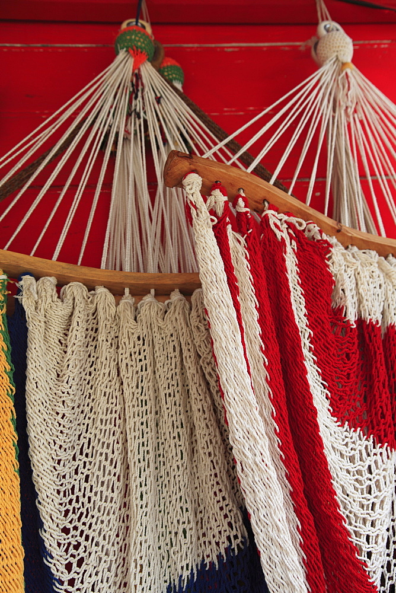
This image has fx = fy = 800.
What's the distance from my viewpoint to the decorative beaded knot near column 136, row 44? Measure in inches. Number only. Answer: 47.2
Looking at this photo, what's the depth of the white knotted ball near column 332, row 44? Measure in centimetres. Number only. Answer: 123.0
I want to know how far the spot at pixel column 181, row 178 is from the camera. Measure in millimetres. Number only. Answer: 906
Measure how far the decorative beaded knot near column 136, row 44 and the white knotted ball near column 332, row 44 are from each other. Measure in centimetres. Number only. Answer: 30.1
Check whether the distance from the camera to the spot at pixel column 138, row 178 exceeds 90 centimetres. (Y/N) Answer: Y
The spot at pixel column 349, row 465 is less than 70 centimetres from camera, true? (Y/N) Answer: N
